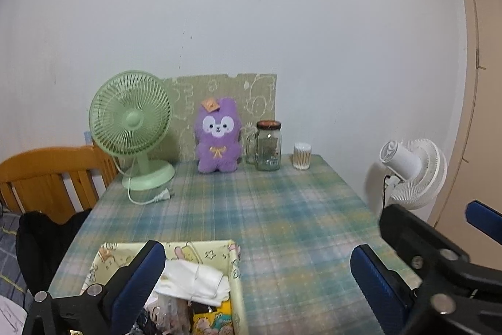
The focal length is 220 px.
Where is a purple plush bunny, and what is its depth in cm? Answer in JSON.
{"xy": [218, 140], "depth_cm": 63.5}
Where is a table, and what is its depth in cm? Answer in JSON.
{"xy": [290, 215], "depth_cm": 49.2}
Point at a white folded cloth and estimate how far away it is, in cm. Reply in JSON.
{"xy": [195, 282], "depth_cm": 22.6}
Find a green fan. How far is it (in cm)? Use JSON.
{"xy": [132, 127], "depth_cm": 46.1}
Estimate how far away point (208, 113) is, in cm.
64.2
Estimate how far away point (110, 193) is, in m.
0.559
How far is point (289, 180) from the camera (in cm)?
63.7
